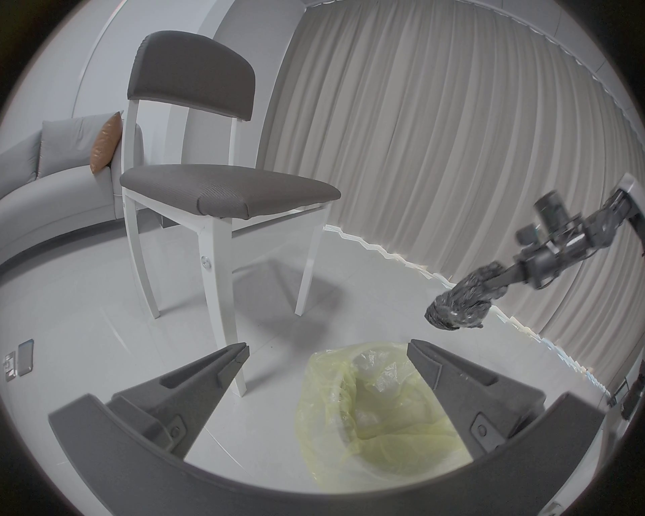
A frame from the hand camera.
1. How far into the scene is the spot at pixel (436, 184), counting from the camera? A rough figure will do.
roughly 1099 mm
2. Estimate the distance between the camera and the spot at pixel (232, 193). A rough figure will do.
roughly 140 mm
3. is the spot at pixel (337, 99) behind the spot at pixel (423, 287) depth-wise
yes
4. What's the depth to the spot at pixel (447, 280)? A rough figure will do.
roughly 1211 mm
5. Is the spot at pixel (382, 134) at less than 500 mm from the camera?
no
6. how far is it the spot at pixel (382, 134) to the spot at pixel (232, 193)
A rough figure will do.
roughly 1528 mm
7. Depth estimate for the spot at pixel (417, 301), please. A rough figure will do.
roughly 897 mm
8. How much is the distance from the spot at pixel (447, 280) to the spot at pixel (423, 287)? A rough figure will do.
roughly 345 mm
